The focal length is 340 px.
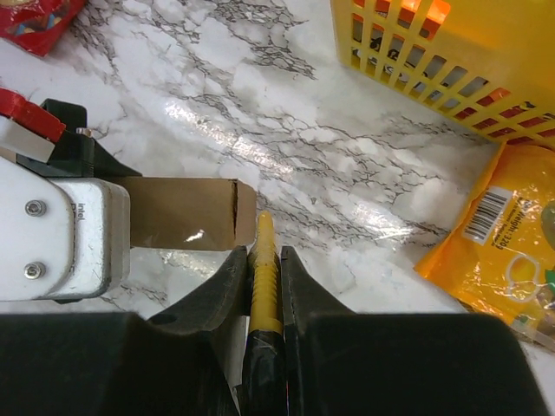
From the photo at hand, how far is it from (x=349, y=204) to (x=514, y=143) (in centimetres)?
14.3

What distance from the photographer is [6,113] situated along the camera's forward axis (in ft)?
0.303

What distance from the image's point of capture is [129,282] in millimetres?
344

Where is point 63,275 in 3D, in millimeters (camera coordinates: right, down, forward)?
(-71, 21, 110)

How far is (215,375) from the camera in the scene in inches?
2.52

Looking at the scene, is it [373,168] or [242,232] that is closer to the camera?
[242,232]

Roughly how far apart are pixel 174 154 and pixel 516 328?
0.330m

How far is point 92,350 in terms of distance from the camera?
0.033 meters

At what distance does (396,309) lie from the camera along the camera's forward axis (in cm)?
32.0

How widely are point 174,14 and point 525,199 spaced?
0.359 meters

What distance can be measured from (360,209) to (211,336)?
279 millimetres

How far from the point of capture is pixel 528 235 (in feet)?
0.813

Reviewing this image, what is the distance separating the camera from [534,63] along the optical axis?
171mm

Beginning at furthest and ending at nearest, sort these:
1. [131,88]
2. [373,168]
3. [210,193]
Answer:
[131,88] → [373,168] → [210,193]

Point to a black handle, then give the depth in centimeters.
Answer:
[264,368], 8.1 centimeters

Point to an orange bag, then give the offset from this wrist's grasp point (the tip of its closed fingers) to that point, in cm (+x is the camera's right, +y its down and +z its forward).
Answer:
(503,234), offset (17.6, -0.1, 10.7)

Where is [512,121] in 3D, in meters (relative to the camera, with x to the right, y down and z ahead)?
(0.168, -0.064, 0.243)

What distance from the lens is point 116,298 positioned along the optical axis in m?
0.345

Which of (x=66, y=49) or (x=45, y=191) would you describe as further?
(x=66, y=49)
